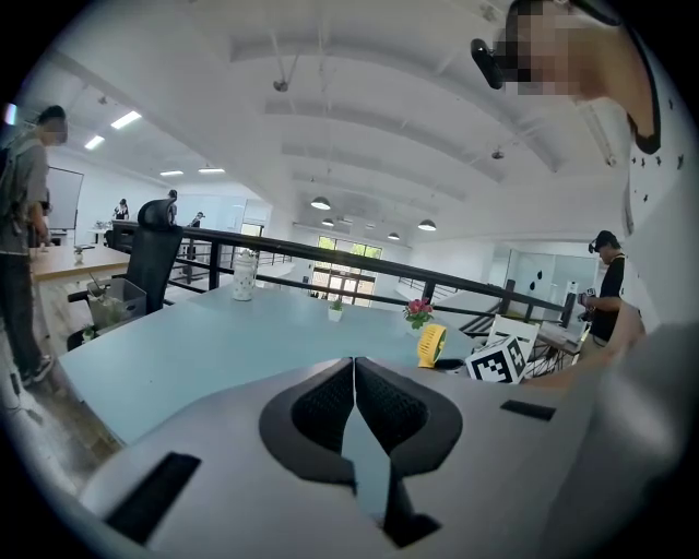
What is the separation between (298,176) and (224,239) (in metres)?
5.180

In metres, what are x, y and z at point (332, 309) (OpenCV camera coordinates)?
(-0.065, 0.120, 0.607)

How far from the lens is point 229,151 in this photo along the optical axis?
199.5 centimetres

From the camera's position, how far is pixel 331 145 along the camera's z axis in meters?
3.414

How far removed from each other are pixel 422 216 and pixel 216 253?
658.1 cm

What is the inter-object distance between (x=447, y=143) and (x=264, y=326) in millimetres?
4187

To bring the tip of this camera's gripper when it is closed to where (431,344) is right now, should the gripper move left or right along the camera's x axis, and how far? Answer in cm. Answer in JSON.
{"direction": "right", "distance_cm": 14.9}

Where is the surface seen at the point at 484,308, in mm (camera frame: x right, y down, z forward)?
(2736, 632, 2794)

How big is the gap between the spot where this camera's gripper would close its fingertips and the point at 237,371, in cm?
30.0

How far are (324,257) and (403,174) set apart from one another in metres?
4.496

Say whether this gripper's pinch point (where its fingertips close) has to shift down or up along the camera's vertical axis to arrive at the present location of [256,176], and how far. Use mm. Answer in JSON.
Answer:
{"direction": "up", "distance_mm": 2307}

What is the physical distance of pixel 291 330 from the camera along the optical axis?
47.5 cm

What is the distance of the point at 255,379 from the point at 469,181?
17.567 ft

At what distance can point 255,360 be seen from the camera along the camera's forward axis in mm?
304

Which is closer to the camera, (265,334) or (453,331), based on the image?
(265,334)

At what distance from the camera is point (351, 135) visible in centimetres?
297.7

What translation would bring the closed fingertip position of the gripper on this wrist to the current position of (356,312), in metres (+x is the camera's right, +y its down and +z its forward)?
(0.023, 0.111, 0.648)

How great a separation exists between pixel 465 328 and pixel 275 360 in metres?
3.598

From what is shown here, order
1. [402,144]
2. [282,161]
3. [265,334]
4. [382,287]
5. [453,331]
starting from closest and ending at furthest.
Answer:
1. [265,334]
2. [453,331]
3. [402,144]
4. [282,161]
5. [382,287]

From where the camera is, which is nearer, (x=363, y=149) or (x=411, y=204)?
(x=363, y=149)

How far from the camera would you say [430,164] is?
332.7 centimetres

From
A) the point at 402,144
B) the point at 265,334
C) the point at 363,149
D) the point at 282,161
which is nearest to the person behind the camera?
the point at 265,334

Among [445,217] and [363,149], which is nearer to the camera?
[363,149]

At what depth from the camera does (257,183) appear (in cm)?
320.0

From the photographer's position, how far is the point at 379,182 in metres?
4.660

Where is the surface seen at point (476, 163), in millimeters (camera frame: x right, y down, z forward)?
(2798, -2530, 2672)

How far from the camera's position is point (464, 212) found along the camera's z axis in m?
4.615
